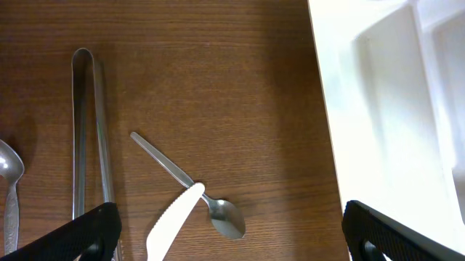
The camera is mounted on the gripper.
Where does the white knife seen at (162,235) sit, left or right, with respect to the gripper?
Left
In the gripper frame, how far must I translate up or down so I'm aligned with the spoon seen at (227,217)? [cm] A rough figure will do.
Down by 9 centimeters
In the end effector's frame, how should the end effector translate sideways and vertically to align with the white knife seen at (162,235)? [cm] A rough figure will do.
Left by 6 centimeters and down by 11 centimeters
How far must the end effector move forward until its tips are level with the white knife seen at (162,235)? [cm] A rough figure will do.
Approximately 8 centimeters
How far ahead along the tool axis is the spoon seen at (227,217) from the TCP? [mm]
Approximately 86 millimeters
